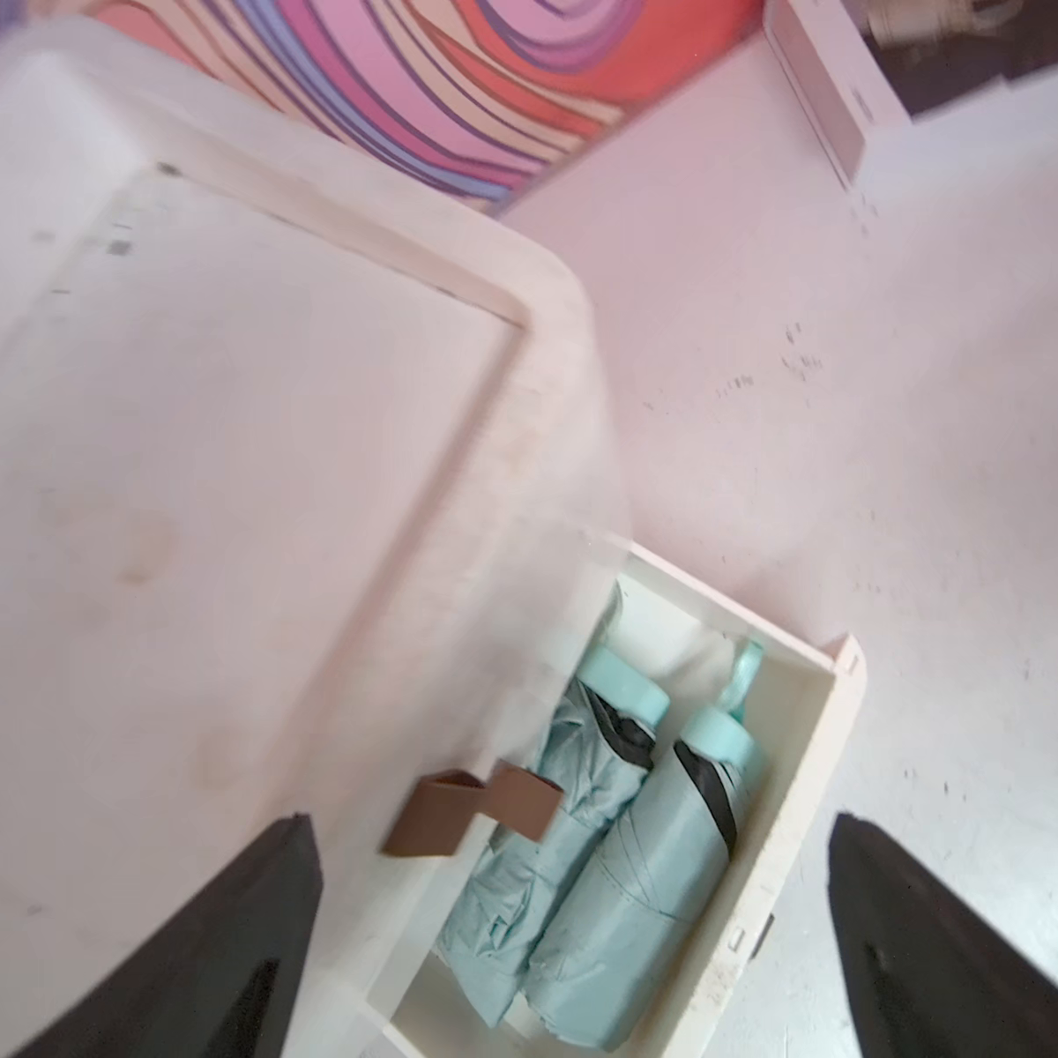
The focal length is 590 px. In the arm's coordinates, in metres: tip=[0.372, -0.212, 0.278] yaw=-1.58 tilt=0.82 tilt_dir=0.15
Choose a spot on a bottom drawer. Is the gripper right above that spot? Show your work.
Bottom drawer: pixel (678, 629)
Spot straight below the gripper: (642, 777)
Gap right in the picture ≈ 0.023 m
Gap up in the picture ≈ 0.076 m
Picture right, in the arm's axes = (cos(yaw), sin(yaw)) = (cos(-1.58), sin(-1.58)) = (-0.009, -1.000)
Picture up, in the arm's axes = (-sin(yaw), cos(yaw)) = (1.000, -0.009)
Move = gap right × picture right + gap up × picture up = 0.023 × (-0.009, -1.000) + 0.076 × (1.000, -0.009) = (0.076, -0.024) m
Target = tip + move = (0.372, -0.212) + (0.076, -0.024) = (0.448, -0.236) m
Length of the move = √(0.076² + (-0.024)²) = 0.080 m
Lined up (within 0.02 m)? 0.080 ≥ 0.02, so no
